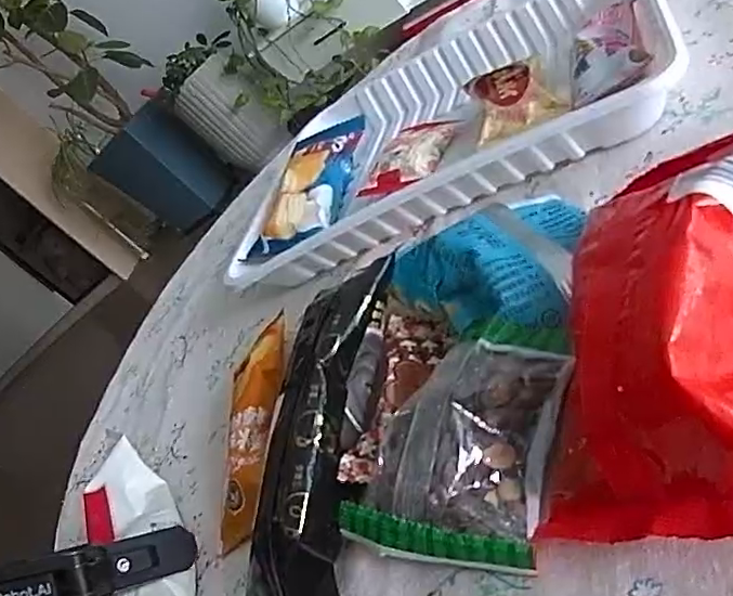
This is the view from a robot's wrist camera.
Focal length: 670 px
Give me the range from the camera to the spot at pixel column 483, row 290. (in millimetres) 200
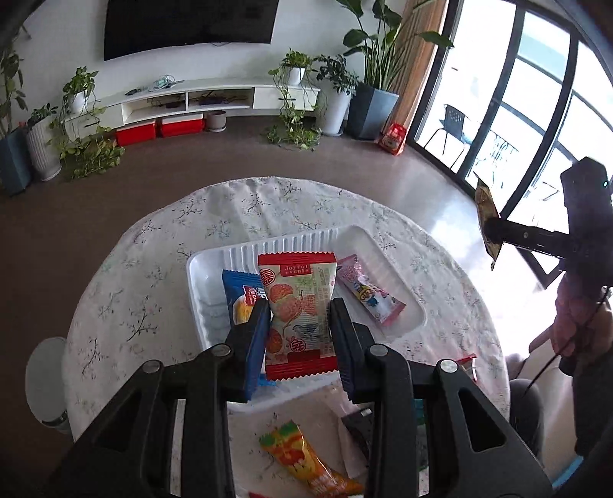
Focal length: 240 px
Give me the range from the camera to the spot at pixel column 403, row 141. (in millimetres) 2013
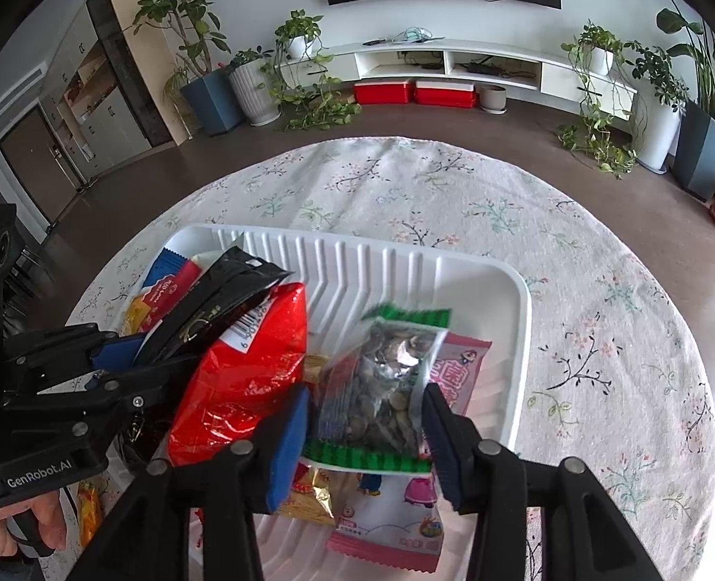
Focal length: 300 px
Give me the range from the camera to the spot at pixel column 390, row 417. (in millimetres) 97
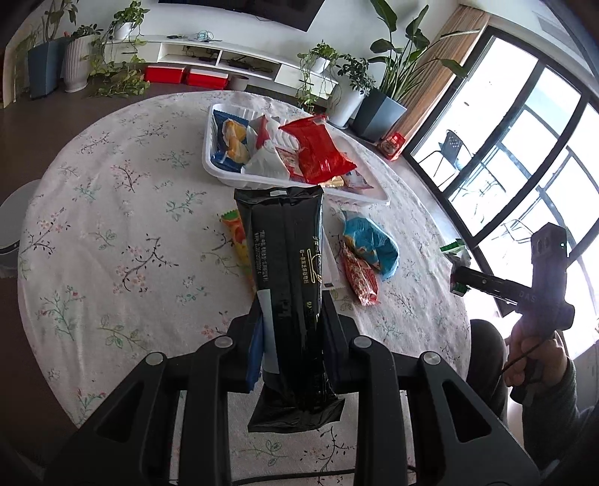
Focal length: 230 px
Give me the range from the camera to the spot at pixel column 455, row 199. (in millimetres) 2122
